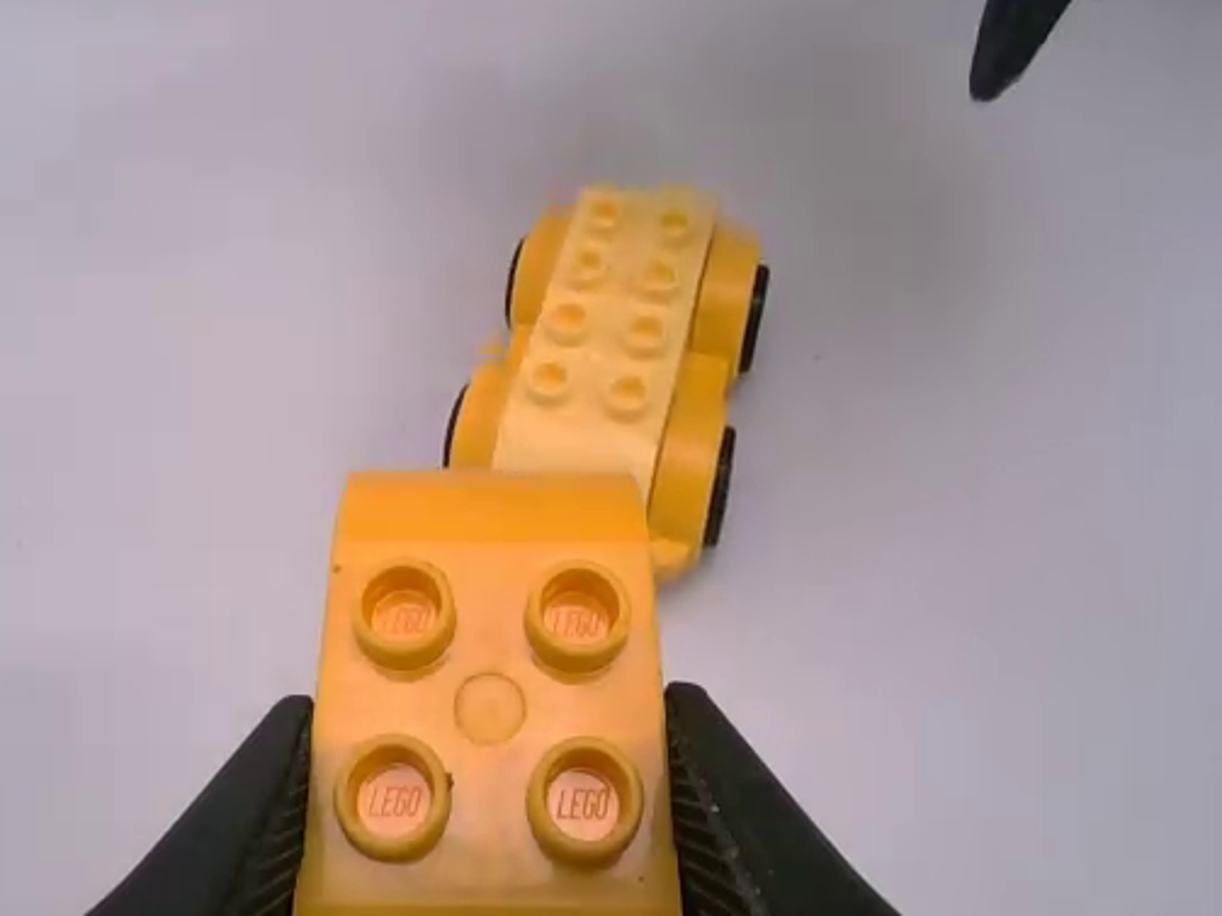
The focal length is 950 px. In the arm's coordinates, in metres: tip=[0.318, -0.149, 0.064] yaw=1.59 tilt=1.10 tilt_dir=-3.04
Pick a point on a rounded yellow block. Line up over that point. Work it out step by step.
Rounded yellow block: at (489, 713)
Where the gripper would land: (489, 746)
Error right in the picture ≈ 0.001 m
Error up in the picture ≈ 0.001 m
Picture right, in the arm's axes = (cos(yaw), sin(yaw)) = (cos(1.59), sin(1.59)) = (-0.019, 1.000)
Picture up, in the arm's axes = (-sin(yaw), cos(yaw)) = (-1.000, -0.019)
Move = error right × picture right + error up × picture up = 0.001 × (-0.019, 1.000) + 0.001 × (-1.000, -0.019) = (-0.001, 0.001) m
Goal = tip + move = (0.318, -0.149) + (-0.001, 0.001) = (0.317, -0.148) m
Distance to move = √((-0.001)² + 0.001²) = 0.001 m
Lined up before moving (within 0.02 m)? 0.001 < 0.02, so yes
